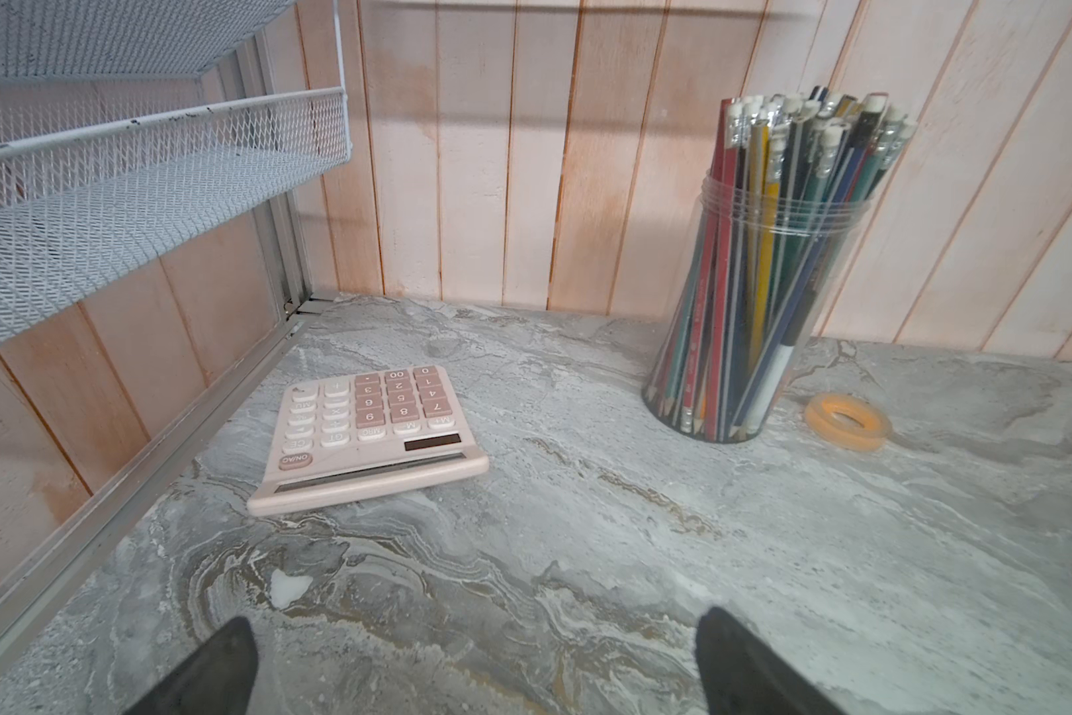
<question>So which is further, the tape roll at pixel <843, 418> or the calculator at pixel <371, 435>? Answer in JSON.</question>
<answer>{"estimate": "tape roll"}</answer>
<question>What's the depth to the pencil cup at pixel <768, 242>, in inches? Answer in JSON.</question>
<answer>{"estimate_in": 9.5}</answer>
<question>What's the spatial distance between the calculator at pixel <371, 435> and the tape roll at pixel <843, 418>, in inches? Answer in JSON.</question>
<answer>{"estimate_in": 13.4}</answer>
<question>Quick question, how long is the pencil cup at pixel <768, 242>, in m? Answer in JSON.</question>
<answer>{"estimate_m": 0.149}</answer>
